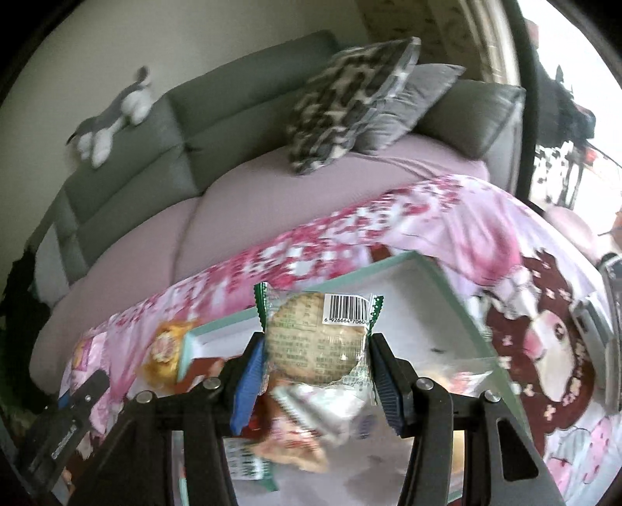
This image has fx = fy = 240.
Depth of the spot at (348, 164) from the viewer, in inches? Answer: 18.6in
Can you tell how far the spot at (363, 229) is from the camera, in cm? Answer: 33.8cm
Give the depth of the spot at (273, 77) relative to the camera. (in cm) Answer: 70.1cm
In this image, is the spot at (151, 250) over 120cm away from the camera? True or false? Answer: false
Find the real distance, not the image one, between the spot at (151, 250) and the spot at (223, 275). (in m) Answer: 0.413m
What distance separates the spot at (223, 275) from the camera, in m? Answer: 0.357m
